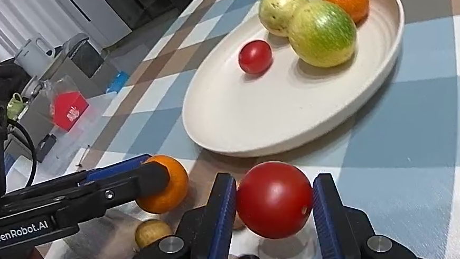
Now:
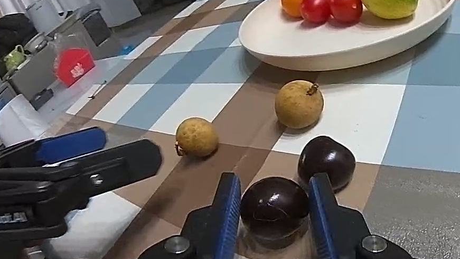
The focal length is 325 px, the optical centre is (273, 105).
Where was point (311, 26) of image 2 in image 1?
[254, 77]
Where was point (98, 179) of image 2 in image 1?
moved
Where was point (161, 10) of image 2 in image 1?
[150, 23]
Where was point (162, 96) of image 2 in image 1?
hidden
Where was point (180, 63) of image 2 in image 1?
[146, 127]
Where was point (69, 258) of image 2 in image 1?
out of view
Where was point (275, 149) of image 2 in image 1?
hidden
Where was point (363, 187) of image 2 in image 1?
out of view
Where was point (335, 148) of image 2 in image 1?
out of view
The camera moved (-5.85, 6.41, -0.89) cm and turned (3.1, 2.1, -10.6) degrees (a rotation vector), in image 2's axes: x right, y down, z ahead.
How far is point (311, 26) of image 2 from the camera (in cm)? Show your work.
In image 1: (254, 77)
Lens distortion: small
Corrected for the turn = (254, 77) rotated by (-3.1, -2.1, 10.6) degrees = (246, 90)
Disparity in x = 246 - 311 = -65 px
Pixels from centre = 246 - 273 = -27 px
Depth = (focal length * move right - pixels from centre * move ahead) / disparity = (325 * (-5.85) - (-27) * (-0.89)) / (-65) = (-1901.25 - 24.03) / (-65) = -1925.28 / (-65) = 29.6 cm
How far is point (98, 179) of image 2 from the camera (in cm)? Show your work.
In image 1: it moved, so can't triangulate
Depth by eye: about 13.0 cm
